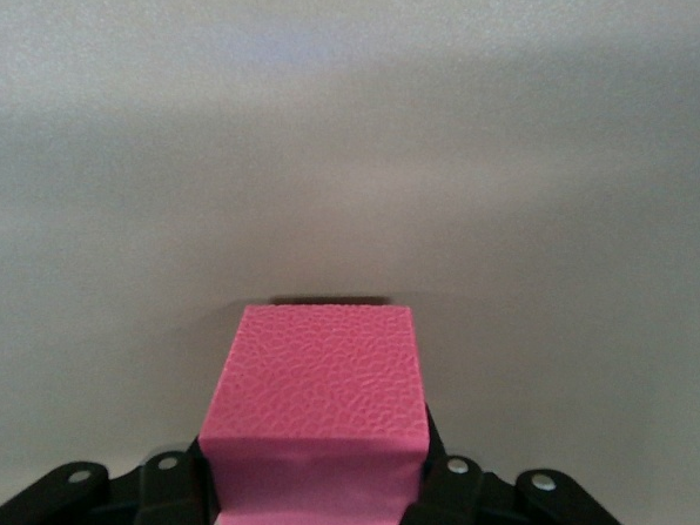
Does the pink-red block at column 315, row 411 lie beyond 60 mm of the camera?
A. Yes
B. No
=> A
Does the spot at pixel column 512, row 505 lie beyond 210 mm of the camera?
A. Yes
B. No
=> B
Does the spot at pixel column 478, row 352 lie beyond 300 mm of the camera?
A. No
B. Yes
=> A
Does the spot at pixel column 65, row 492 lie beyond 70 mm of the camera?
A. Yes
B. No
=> A
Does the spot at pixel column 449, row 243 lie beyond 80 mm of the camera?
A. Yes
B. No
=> A
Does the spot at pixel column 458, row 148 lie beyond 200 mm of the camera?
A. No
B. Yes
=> A
